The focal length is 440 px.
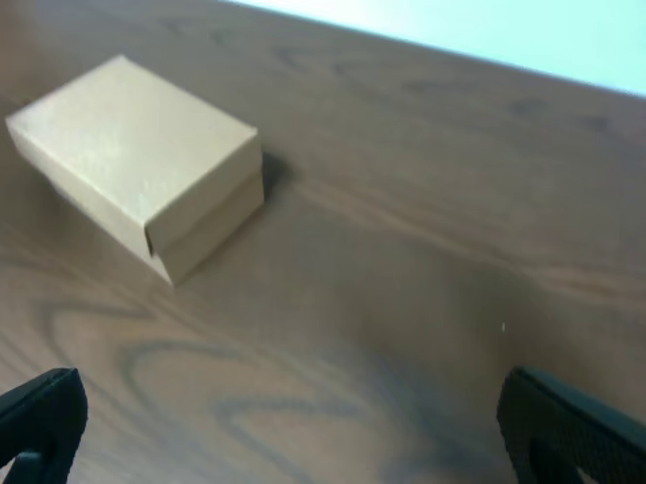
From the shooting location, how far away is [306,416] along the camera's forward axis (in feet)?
1.132

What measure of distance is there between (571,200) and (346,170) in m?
0.243

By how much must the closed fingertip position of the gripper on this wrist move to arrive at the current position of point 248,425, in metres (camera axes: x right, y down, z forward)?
(-0.051, 0.110, 0.244)

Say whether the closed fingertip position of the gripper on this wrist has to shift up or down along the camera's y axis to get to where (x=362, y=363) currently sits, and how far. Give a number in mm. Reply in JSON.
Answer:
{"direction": "down", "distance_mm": 68}

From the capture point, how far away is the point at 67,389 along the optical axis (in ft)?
0.288

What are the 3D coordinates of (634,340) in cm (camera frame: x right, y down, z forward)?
(26.9, 8.6, 39.7)

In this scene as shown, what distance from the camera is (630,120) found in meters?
0.568

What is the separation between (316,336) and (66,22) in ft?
2.153

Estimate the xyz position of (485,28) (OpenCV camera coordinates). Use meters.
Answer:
(0.221, -0.293, 0.613)

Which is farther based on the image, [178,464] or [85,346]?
[85,346]

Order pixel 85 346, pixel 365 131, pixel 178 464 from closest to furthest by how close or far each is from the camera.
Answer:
pixel 178 464
pixel 85 346
pixel 365 131

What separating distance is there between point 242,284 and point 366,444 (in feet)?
0.571

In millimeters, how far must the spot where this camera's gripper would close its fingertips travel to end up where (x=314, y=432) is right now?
269

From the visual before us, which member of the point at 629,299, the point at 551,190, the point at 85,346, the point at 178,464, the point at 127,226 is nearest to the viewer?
the point at 178,464

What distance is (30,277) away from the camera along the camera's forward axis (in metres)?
0.401

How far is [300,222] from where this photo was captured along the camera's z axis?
1.491 feet

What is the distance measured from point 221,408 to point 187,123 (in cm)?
24.8

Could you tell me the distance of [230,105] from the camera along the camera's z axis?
1.831 ft

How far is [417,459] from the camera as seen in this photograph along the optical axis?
1.092 ft

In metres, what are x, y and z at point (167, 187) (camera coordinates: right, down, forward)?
(-0.124, -0.044, 0.340)

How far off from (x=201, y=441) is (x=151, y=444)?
0.126ft

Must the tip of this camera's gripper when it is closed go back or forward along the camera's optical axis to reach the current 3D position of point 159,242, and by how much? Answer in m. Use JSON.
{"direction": "forward", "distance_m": 0.250}

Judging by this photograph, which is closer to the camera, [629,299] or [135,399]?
[135,399]

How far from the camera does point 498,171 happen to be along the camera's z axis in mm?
509

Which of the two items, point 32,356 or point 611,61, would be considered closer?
point 32,356

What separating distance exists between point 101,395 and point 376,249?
27.9cm

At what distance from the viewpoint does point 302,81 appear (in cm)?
59.1
